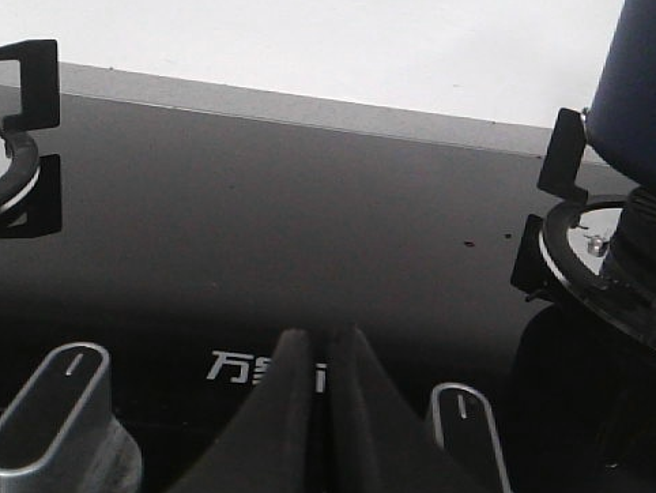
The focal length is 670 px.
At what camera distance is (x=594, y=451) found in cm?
23.2

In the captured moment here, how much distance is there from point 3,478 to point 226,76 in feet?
1.47

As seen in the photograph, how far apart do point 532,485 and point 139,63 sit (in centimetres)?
45.4

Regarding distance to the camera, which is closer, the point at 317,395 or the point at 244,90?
the point at 317,395

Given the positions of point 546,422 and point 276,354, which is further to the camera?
point 546,422

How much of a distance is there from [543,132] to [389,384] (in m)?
0.50

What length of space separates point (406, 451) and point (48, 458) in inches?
3.91

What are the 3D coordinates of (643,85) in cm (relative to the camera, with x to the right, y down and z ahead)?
(12.7, -6.5, 26.9)

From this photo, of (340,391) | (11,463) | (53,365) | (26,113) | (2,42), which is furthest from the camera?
(2,42)

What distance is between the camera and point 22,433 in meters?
0.15

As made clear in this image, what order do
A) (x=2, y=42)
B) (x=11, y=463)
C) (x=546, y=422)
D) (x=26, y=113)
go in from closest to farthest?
(x=11, y=463), (x=546, y=422), (x=26, y=113), (x=2, y=42)

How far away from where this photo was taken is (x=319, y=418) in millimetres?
108

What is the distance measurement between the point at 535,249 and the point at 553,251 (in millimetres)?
24

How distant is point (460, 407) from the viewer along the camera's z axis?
0.16m

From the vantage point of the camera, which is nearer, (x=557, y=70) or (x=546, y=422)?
(x=546, y=422)

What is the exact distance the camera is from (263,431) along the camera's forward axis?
82mm

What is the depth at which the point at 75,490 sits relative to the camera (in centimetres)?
16.1

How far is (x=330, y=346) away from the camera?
105mm

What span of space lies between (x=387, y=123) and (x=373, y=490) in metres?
0.47

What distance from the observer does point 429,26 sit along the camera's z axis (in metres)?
0.53

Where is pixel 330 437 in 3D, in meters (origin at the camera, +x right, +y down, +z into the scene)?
(0.000, 0.028, 0.103)

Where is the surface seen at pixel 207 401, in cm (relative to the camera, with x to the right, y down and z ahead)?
(-4.0, 5.1, 22.9)

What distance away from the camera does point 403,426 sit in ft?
0.28
